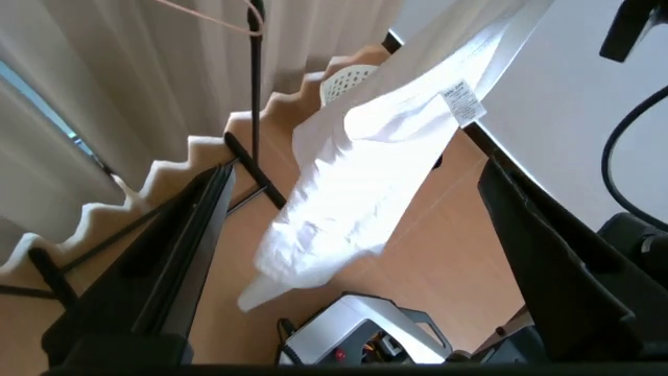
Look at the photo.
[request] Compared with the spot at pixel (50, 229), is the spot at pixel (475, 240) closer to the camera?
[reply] No
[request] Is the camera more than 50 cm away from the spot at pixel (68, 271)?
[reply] Yes
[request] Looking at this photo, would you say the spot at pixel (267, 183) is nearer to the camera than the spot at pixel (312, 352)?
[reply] No
